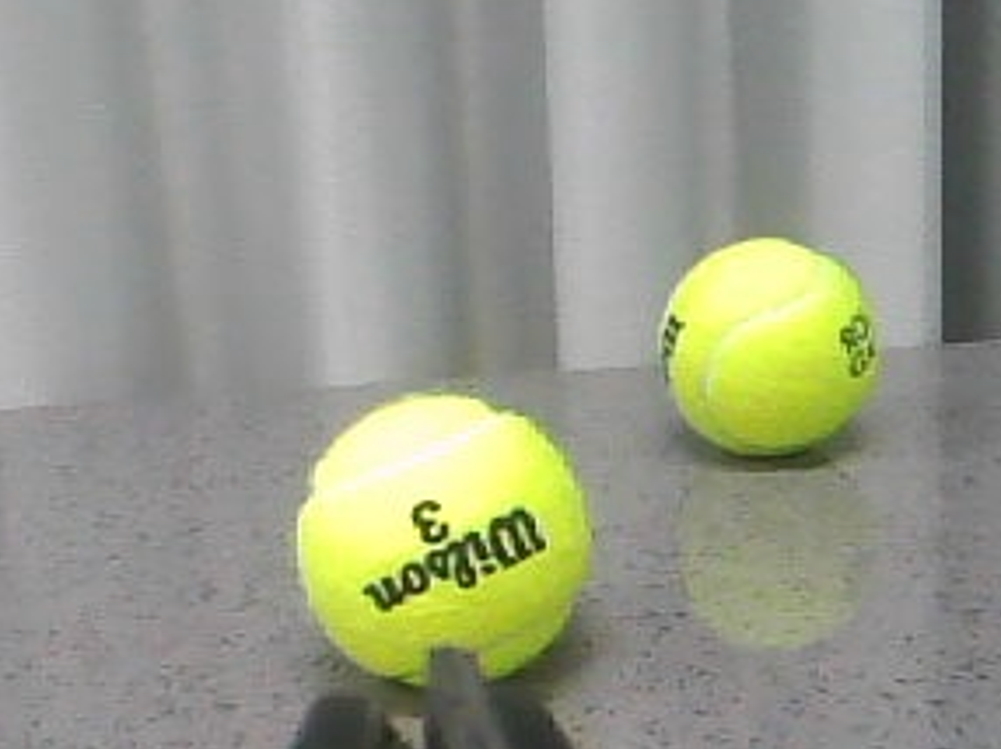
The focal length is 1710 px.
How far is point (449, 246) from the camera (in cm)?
68.9
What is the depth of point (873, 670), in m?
0.394
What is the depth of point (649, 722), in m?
0.377
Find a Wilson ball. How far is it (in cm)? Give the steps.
Location: (442, 537)
Edges: (295, 539), (593, 539)
Size in the image = 593 − 295 = 298 px
Actual size ≈ 6.8 cm
Depth = focal length × actual size ÷ size in the image = 1710 × 6.8 ÷ 298 = 39.0 cm
